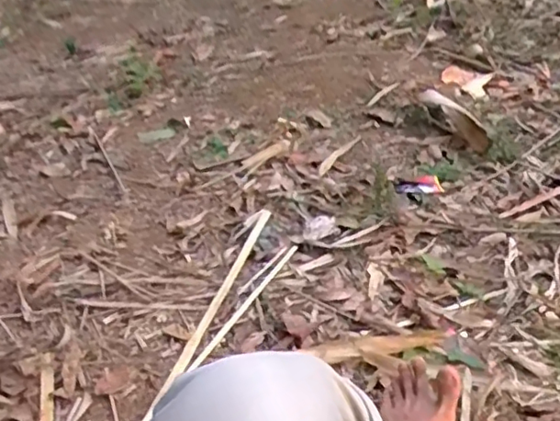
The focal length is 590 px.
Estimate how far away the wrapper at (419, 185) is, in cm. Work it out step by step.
Edge pixels: (394, 184), (441, 184)
Actual size ≈ 10.7 cm
Apparent size = 441 - 394 = 47 px
Depth = focal length · actual size / apparent size = 590 · 10.7 / 47 = 134.3 cm
